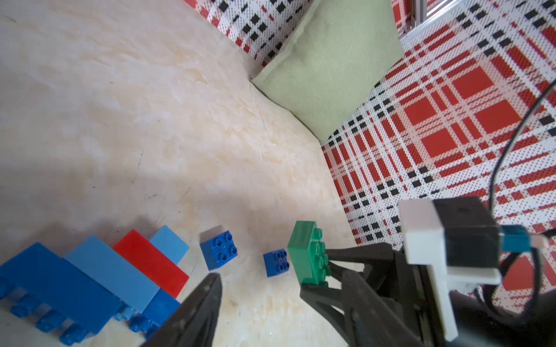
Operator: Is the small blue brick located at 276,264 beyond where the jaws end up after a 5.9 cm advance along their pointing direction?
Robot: yes
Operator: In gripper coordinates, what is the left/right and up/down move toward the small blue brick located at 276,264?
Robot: Left 0.2 in, then down 6.2 in.
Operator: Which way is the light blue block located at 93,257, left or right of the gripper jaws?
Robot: Left!
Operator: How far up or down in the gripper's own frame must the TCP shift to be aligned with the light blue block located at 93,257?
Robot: Down 0.9 in.
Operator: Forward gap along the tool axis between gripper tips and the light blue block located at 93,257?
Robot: About 1.3 in.
